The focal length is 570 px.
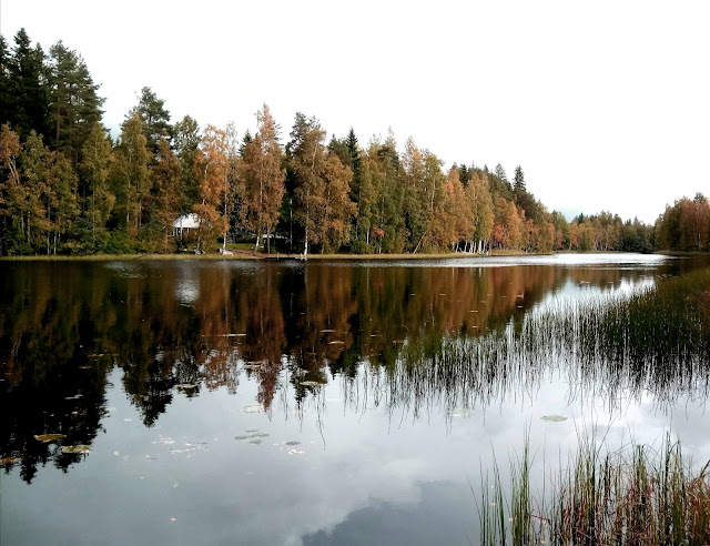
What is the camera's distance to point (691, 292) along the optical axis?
69.5 feet

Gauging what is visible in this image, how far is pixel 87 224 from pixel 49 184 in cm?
513

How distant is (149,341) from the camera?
48.1 ft

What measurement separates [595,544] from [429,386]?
5.70 metres

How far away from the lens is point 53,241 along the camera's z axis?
57.6m

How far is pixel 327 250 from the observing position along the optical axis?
7319cm

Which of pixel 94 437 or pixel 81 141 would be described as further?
pixel 81 141

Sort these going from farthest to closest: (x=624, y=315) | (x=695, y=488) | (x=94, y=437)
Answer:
(x=624, y=315) → (x=94, y=437) → (x=695, y=488)

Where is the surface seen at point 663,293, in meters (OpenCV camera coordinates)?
(11.41, 0.76, 21.19)

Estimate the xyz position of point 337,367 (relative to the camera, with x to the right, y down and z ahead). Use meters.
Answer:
(-0.36, 1.98, 11.99)

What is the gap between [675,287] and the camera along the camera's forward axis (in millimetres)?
23312

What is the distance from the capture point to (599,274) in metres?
44.6

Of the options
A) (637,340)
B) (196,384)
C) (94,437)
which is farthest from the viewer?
(637,340)

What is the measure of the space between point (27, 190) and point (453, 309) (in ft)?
152

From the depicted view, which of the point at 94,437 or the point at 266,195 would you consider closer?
the point at 94,437

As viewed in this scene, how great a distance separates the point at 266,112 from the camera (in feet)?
213

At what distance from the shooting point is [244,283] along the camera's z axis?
31984 mm

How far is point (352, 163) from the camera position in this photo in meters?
78.7

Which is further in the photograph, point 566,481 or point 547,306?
point 547,306

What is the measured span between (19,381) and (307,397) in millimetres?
5332

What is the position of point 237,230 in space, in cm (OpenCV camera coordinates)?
(-1552, -567, 7612)

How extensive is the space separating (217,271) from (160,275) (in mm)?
6249

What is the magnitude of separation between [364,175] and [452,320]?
58.9 meters
